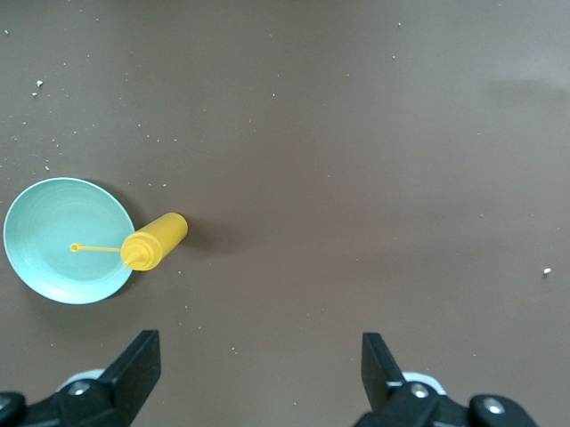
Prompt: Tell me the sideways distance I'd have to cover to line up with the yellow squeeze bottle near (x=145, y=248).
Response: Left by 5.9 inches

Prompt: Advance the TCP 4 inches along its approach direction: would it remain short of the yellow squeeze bottle near (x=145, y=248)? Reply YES or NO.
Response: YES

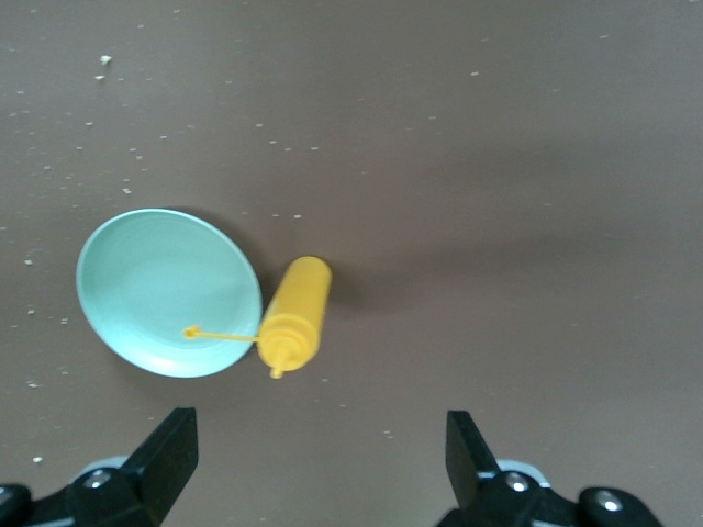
Prompt: Tell me the sideways distance I'd have to cover to line up with the yellow bottle near (x=291, y=326).
Response: Left by 1.4 inches

Prompt: Advance the TCP 4 inches along its approach direction: would it remain short of the yellow bottle near (x=291, y=326)? Reply YES or NO.
Response: YES

